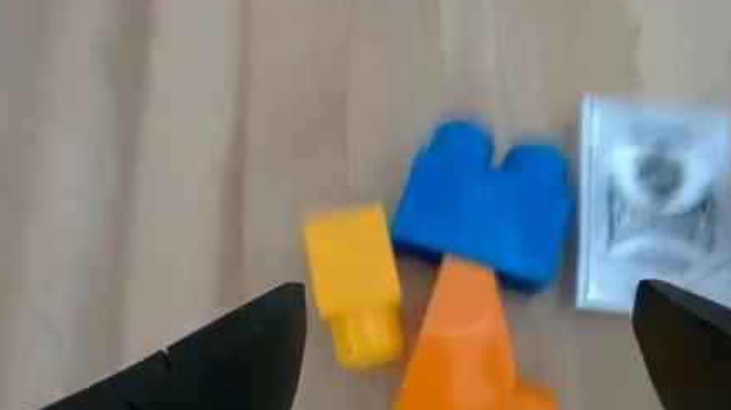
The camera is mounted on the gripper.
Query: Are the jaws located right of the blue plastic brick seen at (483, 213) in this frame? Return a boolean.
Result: False
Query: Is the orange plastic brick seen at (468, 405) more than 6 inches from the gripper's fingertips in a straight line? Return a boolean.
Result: False
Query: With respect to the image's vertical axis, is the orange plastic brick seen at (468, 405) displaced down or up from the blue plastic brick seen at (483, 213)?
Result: Down
